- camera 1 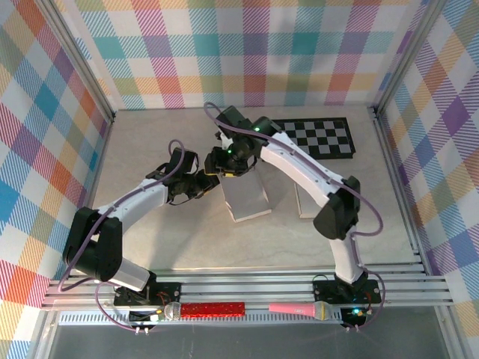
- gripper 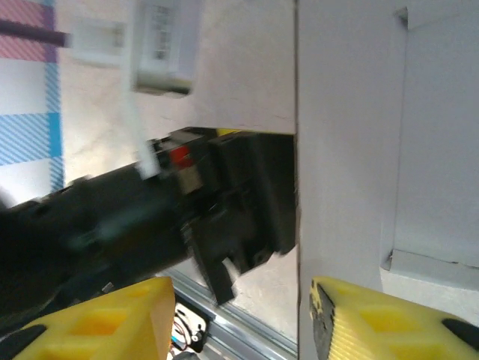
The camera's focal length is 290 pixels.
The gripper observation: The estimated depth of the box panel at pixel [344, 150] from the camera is 0.267 metres.
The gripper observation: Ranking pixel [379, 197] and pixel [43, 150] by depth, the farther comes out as pixel [43, 150].
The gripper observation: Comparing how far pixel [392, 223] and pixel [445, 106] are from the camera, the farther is pixel [392, 223].
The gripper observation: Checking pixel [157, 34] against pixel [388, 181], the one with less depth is pixel [157, 34].
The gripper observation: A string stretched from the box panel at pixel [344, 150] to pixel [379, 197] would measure 0.052 metres.
